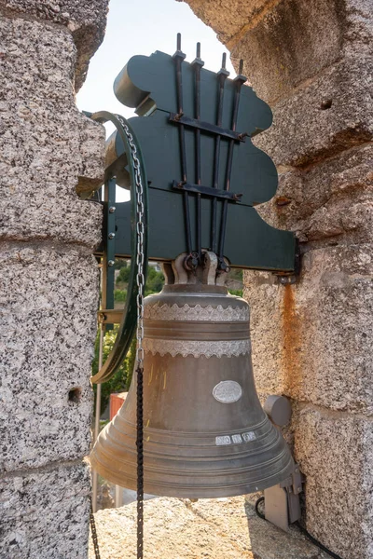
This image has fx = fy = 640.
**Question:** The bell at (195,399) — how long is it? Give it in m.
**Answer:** The longest measurement of the bell at (195,399) is around 0.81 meters.

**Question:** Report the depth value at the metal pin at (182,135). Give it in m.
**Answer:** The depth of the metal pin at (182,135) is 2.29 meters.

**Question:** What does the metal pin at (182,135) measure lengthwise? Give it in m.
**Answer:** Measured along its longest side, the metal pin at (182,135) is about 0.78 meters.

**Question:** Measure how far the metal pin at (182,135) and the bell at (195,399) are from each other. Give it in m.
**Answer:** The distance separating the metal pin at (182,135) and the bell at (195,399) is roughly 0.93 meters.

